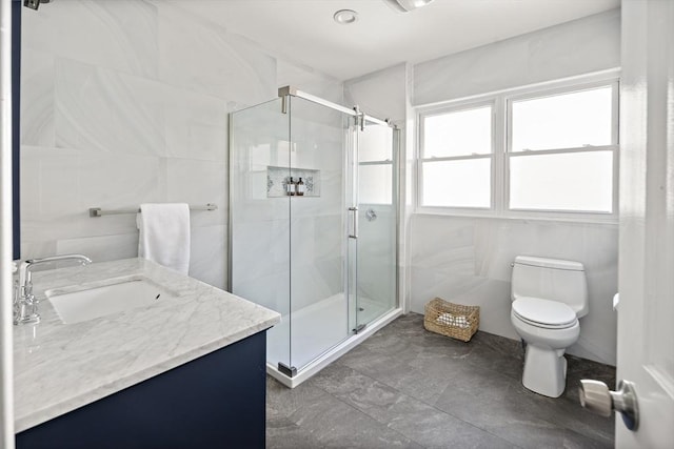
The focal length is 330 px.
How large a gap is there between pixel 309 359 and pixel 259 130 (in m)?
1.63

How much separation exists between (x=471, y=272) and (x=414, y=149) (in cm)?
123

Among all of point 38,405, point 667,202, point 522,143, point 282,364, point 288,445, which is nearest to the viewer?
point 667,202

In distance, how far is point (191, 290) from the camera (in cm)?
130

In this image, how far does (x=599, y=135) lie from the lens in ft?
7.41

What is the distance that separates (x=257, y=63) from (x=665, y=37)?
8.48ft

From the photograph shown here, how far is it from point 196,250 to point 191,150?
0.68 metres

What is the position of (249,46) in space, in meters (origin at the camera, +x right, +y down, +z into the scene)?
(-0.67, -1.35, 2.50)

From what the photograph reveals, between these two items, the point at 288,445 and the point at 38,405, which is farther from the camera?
the point at 288,445

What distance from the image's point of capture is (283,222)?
8.20 feet

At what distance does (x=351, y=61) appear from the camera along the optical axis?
2.93 metres

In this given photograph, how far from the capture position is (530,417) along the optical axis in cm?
170

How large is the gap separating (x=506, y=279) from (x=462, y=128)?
1.31 meters

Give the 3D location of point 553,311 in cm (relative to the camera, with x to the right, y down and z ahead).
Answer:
(132, 53, 202)

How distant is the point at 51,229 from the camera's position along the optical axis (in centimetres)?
167

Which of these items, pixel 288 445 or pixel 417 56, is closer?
pixel 288 445

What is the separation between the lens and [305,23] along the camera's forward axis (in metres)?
2.30

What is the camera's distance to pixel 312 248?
281 cm

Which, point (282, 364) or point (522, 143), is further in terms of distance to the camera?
point (522, 143)

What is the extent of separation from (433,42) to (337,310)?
7.59 ft

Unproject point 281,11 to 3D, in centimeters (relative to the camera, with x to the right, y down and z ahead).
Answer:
(-36, -139, 214)

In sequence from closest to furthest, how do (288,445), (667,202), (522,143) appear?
(667,202) < (288,445) < (522,143)

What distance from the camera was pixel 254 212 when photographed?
2.50 metres
